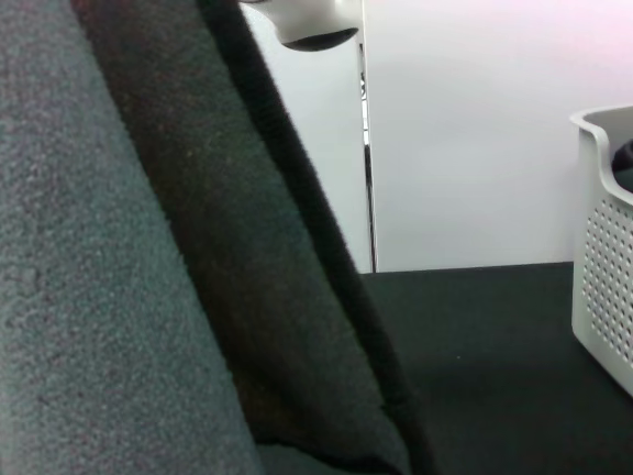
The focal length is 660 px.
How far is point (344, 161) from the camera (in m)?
0.683
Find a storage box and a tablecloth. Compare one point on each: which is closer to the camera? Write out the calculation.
Storage box: at (601, 242), depth ~ 49.3 cm
Tablecloth: at (478, 331), depth ~ 59.2 cm
Depths: 49.3 < 59.2
Answer: storage box
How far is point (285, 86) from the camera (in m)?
0.659
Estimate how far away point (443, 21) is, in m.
0.626
